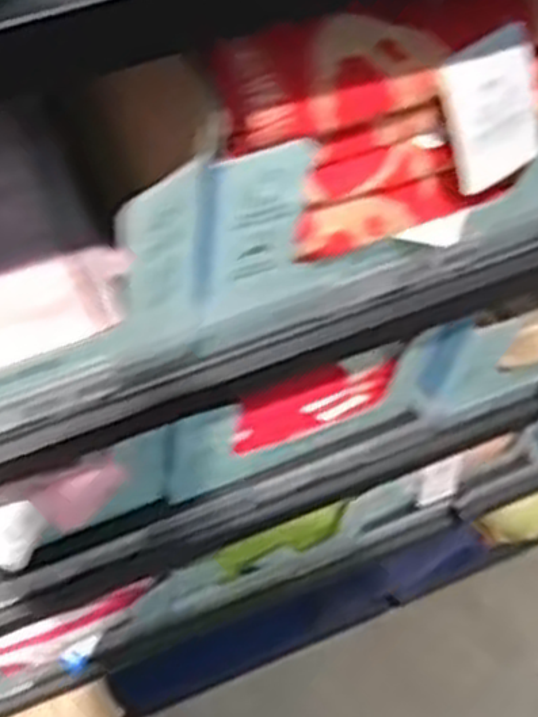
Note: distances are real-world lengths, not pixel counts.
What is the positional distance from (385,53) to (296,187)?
0.210 feet

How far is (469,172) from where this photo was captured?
18.36 inches

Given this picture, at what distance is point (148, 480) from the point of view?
0.77 metres

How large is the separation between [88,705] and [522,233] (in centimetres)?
82.4

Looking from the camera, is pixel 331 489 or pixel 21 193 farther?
pixel 331 489

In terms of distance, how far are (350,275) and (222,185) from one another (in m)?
0.13

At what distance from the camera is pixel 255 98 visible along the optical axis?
0.39 m

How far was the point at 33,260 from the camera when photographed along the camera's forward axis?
0.49m

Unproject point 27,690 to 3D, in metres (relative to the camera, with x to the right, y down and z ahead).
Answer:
(-0.210, 0.285, 0.918)

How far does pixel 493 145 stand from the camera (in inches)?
18.14

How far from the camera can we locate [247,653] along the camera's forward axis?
1271mm

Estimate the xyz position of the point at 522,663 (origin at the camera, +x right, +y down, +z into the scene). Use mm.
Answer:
(320, 387, 1441)

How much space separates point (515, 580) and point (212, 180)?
1179mm

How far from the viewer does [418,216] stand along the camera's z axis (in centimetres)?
49.9

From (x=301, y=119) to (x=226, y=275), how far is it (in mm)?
95

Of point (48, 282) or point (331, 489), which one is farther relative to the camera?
point (331, 489)

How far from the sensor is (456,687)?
143.5cm

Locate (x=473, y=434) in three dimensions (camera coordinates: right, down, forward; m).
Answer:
(0.159, 0.057, 0.856)

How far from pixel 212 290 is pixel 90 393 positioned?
82 mm

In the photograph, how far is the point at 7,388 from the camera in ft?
1.54
